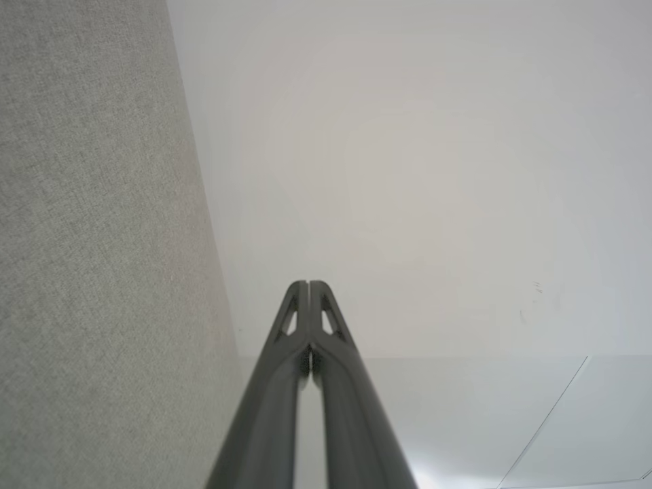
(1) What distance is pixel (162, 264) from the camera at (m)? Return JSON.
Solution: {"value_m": 0.283}
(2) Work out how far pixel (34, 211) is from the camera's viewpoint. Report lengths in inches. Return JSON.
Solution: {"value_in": 6.1}
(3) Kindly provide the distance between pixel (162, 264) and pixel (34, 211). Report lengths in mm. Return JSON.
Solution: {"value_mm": 132}
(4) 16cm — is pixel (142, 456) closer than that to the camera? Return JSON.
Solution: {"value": false}
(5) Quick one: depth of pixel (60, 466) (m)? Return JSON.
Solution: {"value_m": 0.174}
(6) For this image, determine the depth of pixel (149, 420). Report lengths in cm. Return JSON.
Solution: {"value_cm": 26.3}
